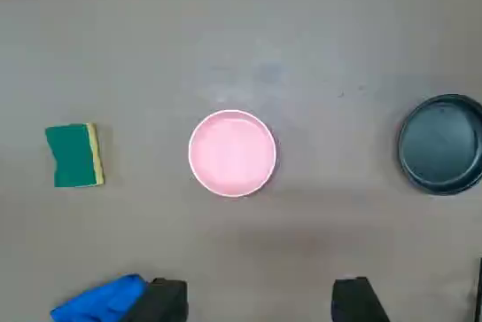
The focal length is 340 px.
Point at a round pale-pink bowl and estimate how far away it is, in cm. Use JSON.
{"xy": [232, 154], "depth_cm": 55.9}
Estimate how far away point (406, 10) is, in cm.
54.3
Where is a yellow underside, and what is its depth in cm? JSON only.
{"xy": [75, 156], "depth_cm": 55.8}
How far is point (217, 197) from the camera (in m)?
0.591
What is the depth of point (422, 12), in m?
0.543
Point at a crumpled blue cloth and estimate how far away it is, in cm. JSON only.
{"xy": [99, 307], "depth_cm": 60.3}
